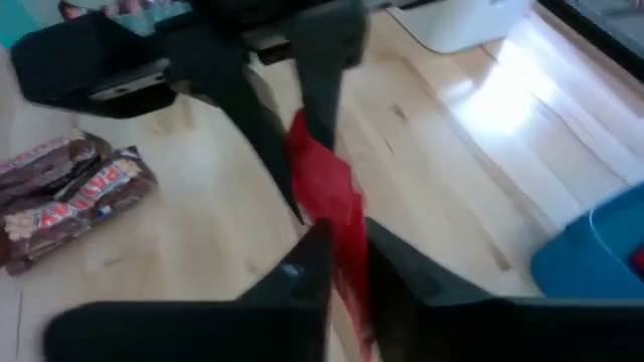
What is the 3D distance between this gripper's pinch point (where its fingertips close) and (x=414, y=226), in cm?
14.0

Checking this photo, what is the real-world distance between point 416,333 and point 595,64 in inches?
17.41

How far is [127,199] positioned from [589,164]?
1.207 ft

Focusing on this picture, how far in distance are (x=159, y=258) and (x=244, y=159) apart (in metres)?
0.09

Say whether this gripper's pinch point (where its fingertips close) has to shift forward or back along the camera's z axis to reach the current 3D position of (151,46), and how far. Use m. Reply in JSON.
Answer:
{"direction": "forward", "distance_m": 0.030}

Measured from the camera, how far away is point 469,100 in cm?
31.3

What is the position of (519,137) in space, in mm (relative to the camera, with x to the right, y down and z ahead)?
(179, -38, 292)

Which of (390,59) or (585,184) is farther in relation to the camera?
(390,59)

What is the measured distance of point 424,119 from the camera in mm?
294

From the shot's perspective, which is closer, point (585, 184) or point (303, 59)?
point (303, 59)

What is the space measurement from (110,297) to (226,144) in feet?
0.43

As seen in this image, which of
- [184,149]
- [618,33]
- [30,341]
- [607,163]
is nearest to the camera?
[30,341]

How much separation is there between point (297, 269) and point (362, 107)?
245 mm

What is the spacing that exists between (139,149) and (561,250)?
296 millimetres

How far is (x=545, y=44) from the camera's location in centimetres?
37.2

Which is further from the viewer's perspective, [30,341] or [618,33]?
[618,33]

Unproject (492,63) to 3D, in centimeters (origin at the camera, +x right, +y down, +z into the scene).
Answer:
(18.2, -12.2, 34.5)

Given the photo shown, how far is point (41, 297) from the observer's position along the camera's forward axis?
0.629 ft

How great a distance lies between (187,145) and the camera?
25.9 centimetres

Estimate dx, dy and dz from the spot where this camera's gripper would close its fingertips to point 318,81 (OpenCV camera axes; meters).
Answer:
(-0.011, -0.056, 0.016)

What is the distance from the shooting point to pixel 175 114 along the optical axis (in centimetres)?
27.4

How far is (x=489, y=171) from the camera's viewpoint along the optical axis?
0.27 metres

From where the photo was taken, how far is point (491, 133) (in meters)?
0.29

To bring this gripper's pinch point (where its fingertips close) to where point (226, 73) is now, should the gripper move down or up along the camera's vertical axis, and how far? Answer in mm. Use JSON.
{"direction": "up", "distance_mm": 58}

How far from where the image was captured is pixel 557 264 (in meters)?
0.20

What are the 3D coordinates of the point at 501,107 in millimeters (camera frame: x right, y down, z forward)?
(173, -69, 311)

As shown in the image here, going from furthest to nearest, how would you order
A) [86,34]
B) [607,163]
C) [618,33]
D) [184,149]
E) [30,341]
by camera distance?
1. [618,33]
2. [607,163]
3. [184,149]
4. [30,341]
5. [86,34]
